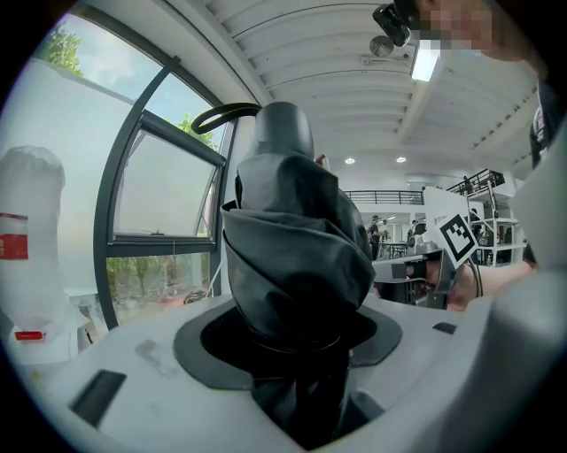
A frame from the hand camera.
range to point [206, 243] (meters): 1.1
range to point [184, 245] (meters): 0.9
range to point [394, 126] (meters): 1.4
